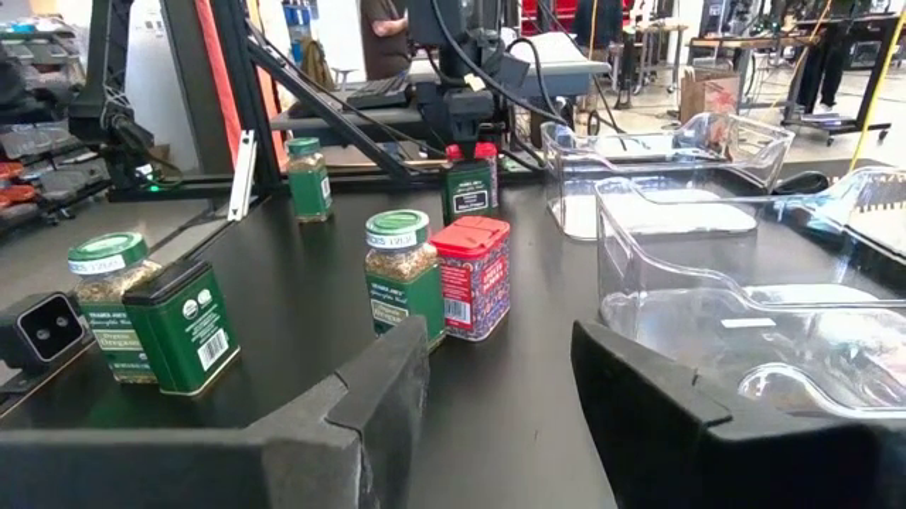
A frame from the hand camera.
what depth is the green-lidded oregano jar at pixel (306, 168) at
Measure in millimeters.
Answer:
638 mm
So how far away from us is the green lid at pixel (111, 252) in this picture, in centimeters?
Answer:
31.1 cm
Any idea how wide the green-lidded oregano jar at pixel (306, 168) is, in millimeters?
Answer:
55 mm
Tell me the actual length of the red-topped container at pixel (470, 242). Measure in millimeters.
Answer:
103 mm
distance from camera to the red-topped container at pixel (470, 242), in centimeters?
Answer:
35.3 cm
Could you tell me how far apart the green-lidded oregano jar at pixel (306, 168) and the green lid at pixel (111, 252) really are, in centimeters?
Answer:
35.0 cm
